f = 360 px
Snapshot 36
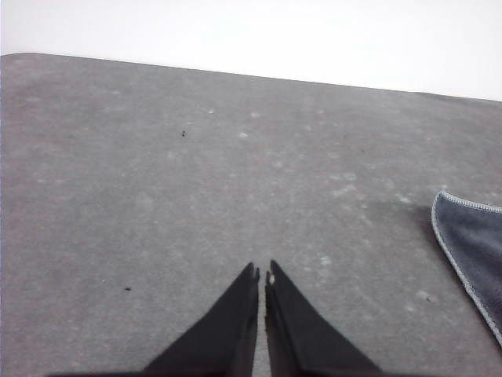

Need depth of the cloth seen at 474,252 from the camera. 32.6 cm
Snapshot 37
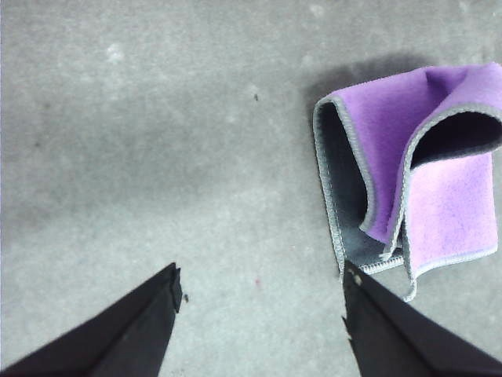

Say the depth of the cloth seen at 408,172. 18.8 cm
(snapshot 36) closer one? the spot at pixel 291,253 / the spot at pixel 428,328 The spot at pixel 428,328
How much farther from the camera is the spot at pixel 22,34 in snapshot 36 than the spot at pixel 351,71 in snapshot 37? 40.0 cm
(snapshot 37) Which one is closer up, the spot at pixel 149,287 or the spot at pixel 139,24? The spot at pixel 149,287
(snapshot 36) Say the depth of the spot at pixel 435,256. 31.9 cm
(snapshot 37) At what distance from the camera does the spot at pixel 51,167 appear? 18.2 cm
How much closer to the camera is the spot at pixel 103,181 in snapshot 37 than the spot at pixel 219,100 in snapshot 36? 38.6 cm
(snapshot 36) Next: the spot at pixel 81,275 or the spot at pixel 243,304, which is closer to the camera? The spot at pixel 243,304
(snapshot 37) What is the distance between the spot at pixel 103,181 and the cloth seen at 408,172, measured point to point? 16.1 cm
